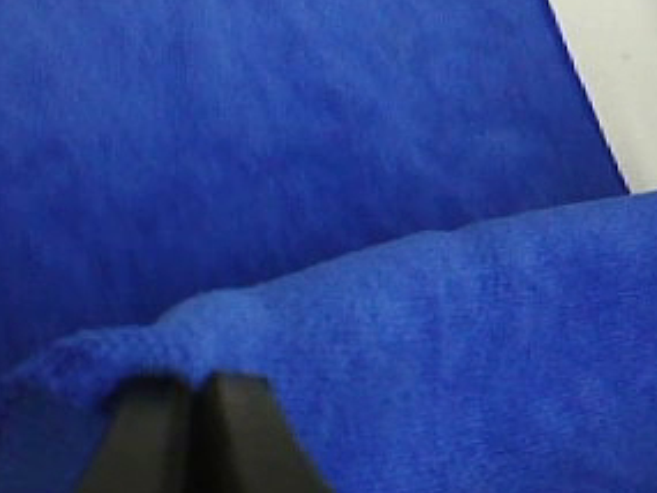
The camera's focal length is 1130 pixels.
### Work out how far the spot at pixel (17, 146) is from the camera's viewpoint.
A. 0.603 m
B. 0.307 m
B

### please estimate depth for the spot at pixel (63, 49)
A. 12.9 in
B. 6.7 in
A

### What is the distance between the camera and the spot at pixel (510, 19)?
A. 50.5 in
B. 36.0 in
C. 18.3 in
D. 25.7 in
C

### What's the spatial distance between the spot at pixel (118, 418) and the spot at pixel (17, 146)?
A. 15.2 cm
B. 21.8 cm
B

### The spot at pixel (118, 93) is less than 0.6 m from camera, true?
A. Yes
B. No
A

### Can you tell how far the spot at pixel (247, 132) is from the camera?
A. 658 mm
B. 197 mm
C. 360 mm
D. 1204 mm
C

